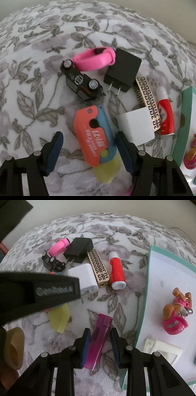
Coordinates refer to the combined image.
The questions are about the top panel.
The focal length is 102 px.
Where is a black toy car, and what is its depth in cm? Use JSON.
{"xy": [82, 82], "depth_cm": 11.5}
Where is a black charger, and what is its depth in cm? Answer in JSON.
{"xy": [122, 70], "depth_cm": 12.1}
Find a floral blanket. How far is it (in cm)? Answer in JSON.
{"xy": [6, 92], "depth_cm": 14.5}
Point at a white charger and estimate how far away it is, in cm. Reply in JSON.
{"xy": [136, 126], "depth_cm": 10.6}
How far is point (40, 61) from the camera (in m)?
0.153
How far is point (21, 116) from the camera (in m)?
0.136
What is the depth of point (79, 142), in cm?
11.5
